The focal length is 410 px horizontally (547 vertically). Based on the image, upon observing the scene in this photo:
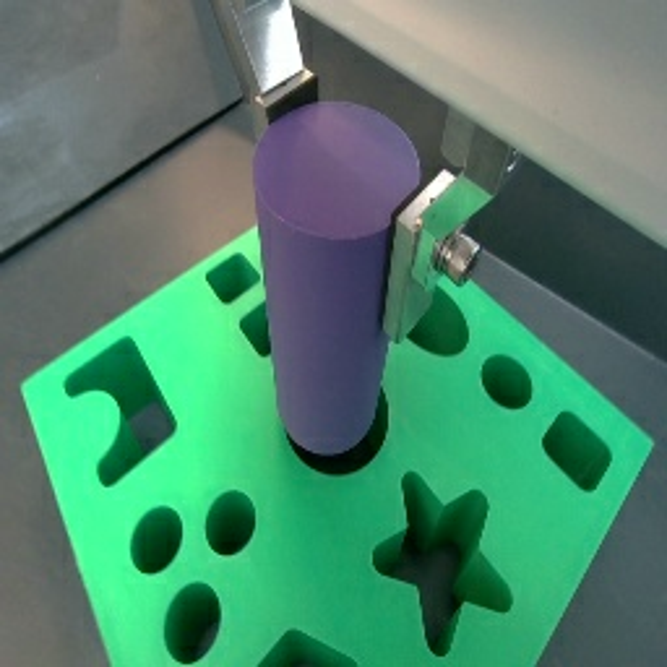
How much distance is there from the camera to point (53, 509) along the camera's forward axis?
231 millimetres

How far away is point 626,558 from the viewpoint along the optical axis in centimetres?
21.6

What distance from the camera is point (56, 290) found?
0.314 metres

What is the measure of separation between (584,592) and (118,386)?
0.271 m

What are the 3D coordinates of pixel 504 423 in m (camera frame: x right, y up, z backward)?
(0.088, -0.034, -0.201)

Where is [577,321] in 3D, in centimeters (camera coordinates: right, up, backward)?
(18.6, 0.6, -29.9)

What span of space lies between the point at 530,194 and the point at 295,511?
0.249 metres

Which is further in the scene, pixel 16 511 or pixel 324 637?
pixel 16 511

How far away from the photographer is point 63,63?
363mm

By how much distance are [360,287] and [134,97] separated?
0.373 m

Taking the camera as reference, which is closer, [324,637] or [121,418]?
[324,637]

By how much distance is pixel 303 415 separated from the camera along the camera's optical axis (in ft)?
0.552

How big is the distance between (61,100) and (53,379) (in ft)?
0.803

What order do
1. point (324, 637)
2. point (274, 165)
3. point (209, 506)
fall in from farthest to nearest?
point (209, 506), point (324, 637), point (274, 165)

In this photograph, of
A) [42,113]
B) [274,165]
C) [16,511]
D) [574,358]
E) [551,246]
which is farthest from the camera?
[42,113]

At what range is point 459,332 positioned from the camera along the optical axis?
0.794 ft

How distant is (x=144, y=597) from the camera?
0.162m

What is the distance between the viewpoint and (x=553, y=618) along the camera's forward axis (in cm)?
15.8

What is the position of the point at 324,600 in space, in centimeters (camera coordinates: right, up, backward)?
(-0.1, -8.0, -16.1)

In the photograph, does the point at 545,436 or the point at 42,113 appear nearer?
the point at 545,436

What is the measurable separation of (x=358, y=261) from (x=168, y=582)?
128mm

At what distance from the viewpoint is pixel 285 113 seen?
13.2 centimetres

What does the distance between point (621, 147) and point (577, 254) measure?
27.2cm
